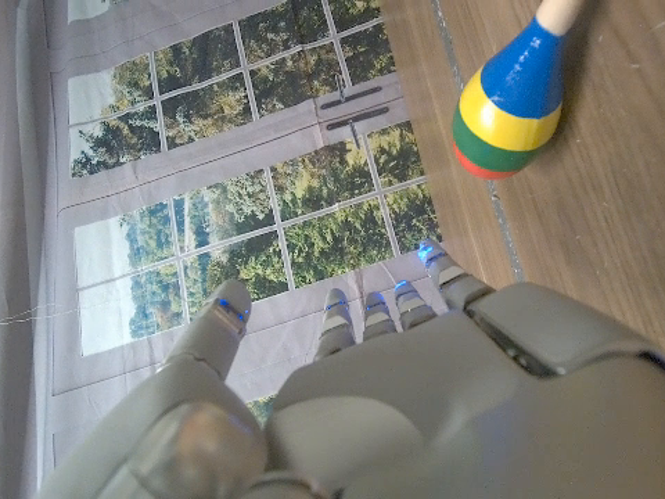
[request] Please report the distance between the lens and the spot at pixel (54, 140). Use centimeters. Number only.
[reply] 70.9
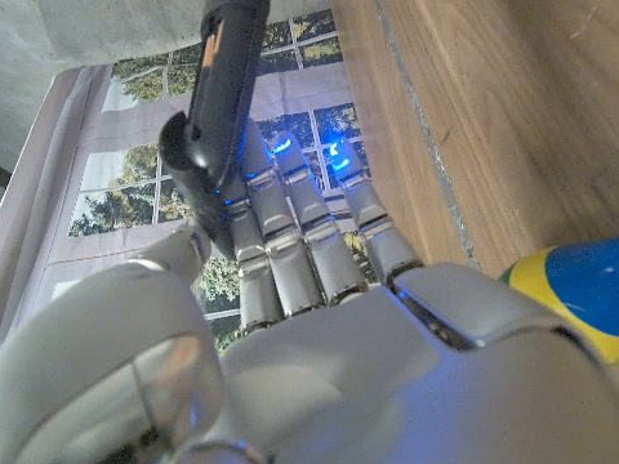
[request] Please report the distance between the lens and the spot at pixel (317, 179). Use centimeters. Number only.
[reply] 64.1
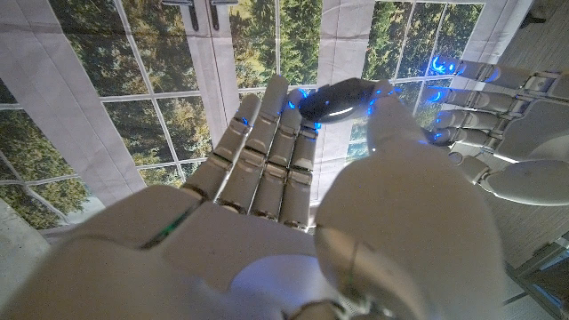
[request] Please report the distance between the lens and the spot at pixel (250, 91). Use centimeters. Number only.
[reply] 54.7
